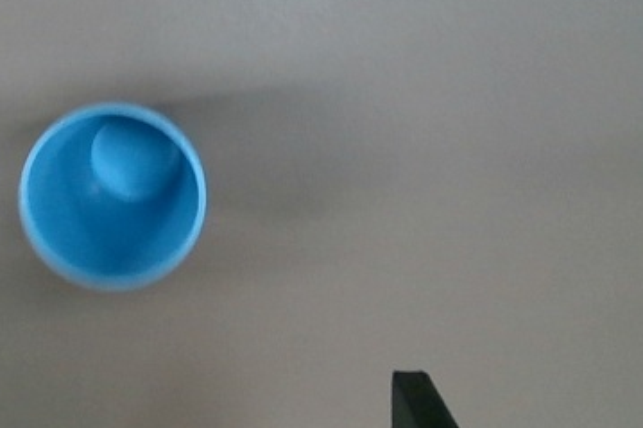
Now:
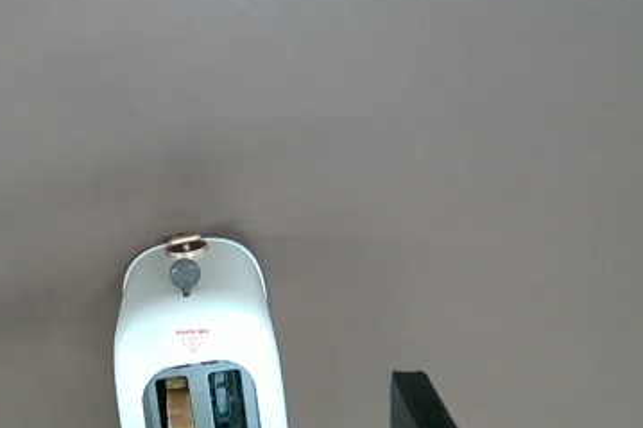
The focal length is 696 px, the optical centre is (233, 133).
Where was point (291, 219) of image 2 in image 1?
out of view
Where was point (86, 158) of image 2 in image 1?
[21, 361]
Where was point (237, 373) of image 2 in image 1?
out of view
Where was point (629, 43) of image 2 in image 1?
out of view
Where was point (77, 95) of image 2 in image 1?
[15, 268]
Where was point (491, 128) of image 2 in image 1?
[635, 367]
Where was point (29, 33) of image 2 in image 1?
out of view
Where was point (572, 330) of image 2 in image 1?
out of view
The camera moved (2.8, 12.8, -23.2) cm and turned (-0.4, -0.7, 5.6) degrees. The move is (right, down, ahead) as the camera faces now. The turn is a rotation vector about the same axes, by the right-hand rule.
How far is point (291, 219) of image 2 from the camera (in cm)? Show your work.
Match in image 1: out of view, so can't triangulate
Depth by eye ≈ 68.3 cm
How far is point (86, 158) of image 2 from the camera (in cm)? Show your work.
Match in image 1: (21, 361)
Lens distortion: small
With the camera's turn undone = (21, 361) rotated by (0.4, 0.7, -5.6) degrees = (54, 374)
Disparity in y = 374 - 158 = 216 px
Pixels from centre = 374 - 133 = 241 px
Depth = (focal length · move down - pixels from centre · move ahead) / disparity = (696 · 12.8 - 241 · (-23.2)) / 216 = (8908.8 - (-5591.2)) / 216 = 14500 / 216 = 67.1 cm
